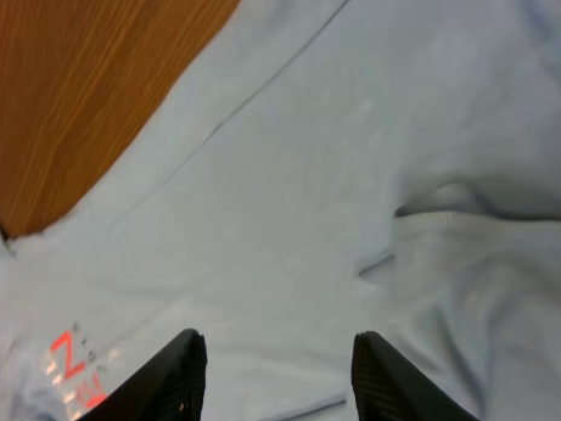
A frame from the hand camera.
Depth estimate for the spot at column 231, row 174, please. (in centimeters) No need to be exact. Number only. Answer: 23
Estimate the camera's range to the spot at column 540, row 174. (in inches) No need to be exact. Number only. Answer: 6
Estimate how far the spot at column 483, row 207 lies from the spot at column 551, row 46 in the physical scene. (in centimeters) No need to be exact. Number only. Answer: 6
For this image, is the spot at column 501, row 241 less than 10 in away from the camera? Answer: Yep
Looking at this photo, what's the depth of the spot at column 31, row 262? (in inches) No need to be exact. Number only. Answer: 16
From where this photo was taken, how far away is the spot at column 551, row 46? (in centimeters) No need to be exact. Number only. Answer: 14
